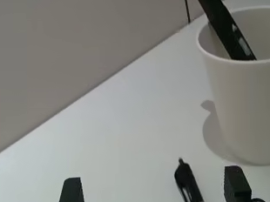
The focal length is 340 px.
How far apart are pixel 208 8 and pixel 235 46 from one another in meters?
0.037

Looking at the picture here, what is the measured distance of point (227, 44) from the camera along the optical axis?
0.883 feet

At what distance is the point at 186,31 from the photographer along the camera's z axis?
0.520 m

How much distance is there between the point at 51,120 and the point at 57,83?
0.045 m

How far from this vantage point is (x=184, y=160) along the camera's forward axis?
0.322 metres

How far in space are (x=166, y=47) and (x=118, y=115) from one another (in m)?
0.150

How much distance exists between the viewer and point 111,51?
1.492ft

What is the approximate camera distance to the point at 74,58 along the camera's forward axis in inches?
16.54

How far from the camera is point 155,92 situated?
0.414 m

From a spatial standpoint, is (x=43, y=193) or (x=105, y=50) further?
(x=105, y=50)

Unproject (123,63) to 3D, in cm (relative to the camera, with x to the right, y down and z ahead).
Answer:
(-1.6, -5.2, 47.7)

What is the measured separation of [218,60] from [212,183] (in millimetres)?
115

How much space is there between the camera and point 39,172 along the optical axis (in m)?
0.351

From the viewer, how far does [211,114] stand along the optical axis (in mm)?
361

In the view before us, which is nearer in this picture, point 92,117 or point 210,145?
point 210,145

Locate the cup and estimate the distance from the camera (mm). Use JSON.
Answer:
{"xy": [261, 84], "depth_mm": 227}

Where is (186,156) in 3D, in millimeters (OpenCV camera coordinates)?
(48, 51, 325)

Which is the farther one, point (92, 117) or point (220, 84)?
point (92, 117)
